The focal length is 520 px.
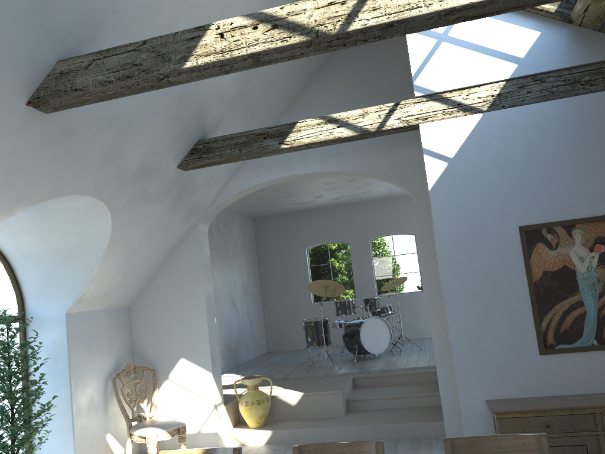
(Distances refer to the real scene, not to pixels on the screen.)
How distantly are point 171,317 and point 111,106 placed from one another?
3.23 meters

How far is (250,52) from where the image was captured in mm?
2898

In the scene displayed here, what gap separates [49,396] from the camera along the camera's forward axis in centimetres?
536

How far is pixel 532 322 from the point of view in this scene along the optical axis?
167 inches

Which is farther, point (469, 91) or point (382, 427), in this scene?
point (382, 427)

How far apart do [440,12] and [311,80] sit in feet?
11.9

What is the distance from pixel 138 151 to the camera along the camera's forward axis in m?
4.48

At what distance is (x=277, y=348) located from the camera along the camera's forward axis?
37.1 ft

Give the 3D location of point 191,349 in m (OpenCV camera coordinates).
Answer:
(-1.33, 1.46, 6.29)

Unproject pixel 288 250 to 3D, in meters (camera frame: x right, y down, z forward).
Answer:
(-0.30, 0.52, 11.45)

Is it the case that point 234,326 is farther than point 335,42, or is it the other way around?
point 234,326

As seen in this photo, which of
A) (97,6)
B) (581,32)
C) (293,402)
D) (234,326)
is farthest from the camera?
(234,326)

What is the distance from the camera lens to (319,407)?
658 cm

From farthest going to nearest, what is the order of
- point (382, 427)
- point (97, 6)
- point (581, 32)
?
1. point (382, 427)
2. point (581, 32)
3. point (97, 6)

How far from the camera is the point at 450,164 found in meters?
4.50

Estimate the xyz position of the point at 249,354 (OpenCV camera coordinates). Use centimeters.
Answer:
(-105, 250, 1030)

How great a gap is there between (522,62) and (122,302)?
498 centimetres

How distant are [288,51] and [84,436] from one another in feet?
14.9

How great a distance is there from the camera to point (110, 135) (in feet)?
13.3

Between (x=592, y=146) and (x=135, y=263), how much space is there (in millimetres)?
4635

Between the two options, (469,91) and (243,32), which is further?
(469,91)

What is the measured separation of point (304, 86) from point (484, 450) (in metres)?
4.67

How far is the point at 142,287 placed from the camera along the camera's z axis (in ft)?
21.1
